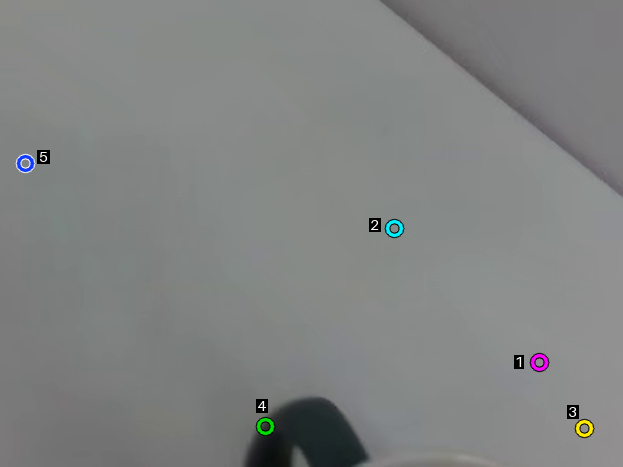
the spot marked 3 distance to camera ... 37.4 cm.
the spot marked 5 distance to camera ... 40.5 cm.
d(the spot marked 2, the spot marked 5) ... 14.3 cm.
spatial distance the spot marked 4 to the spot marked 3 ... 14.0 cm.
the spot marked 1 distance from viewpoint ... 39.0 cm.
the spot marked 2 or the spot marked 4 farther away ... The spot marked 2.
